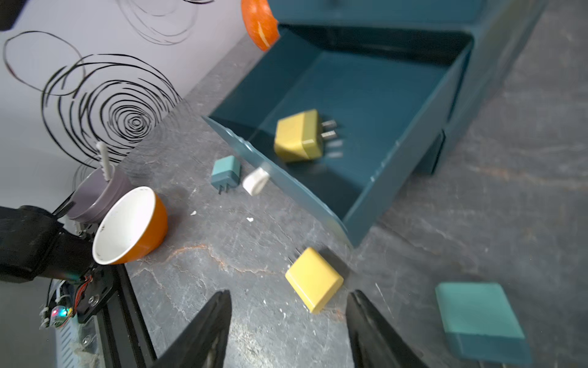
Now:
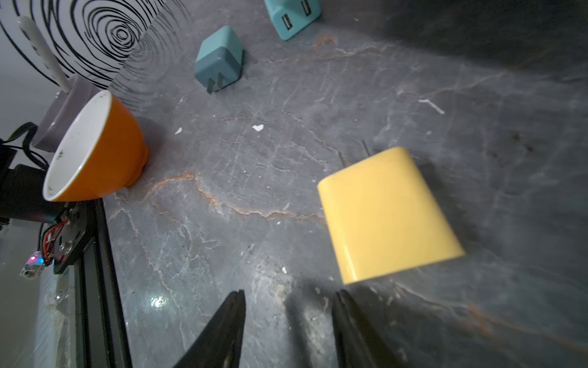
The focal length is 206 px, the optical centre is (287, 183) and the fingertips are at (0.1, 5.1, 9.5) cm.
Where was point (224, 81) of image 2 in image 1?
[229, 187]
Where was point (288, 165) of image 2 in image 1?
[267, 244]
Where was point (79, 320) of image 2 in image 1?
[108, 356]
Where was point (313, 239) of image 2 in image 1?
[279, 284]
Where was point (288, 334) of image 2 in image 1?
[267, 334]
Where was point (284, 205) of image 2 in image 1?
[265, 267]
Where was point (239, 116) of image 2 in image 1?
[238, 210]
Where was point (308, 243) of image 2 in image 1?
[277, 287]
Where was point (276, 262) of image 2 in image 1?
[260, 298]
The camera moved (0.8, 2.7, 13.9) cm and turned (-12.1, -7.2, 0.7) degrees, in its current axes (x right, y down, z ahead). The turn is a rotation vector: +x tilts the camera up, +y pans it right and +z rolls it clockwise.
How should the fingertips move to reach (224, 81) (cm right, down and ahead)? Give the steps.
In image 1: (229, 187)
Lens distortion: small, but non-square pixels can throw off triangulation
Estimated depth ≈ 20.5 cm
Right of the camera ≈ -6.3 cm
Down from the camera ≈ -9.4 cm
From the fingertips = (right, down, depth) − fingertips = (-6.3, -9.4, 20.5) − (0.1, 5.1, 9.5) = (-6.4, -14.5, 11.0) cm
Is that point where the fingertips would close? no
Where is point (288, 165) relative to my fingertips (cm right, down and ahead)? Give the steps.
In image 1: (267, 244)
Lens distortion: small, but non-square pixels can throw off triangulation
Estimated depth ≈ 14.1 cm
Right of the camera = (x − centre x) × depth ÷ focal length = (288 − 287) × 14.1 ÷ 206 = 0.1 cm
Down from the camera = (y − centre y) × depth ÷ focal length = (165 − 183) × 14.1 ÷ 206 = -1.2 cm
From the fingertips = (right, down, depth) − fingertips = (0.1, -1.2, 14.1) − (0.1, 5.1, 9.5) = (0.0, -6.3, 4.6) cm
Is that point where the fingertips would close? no
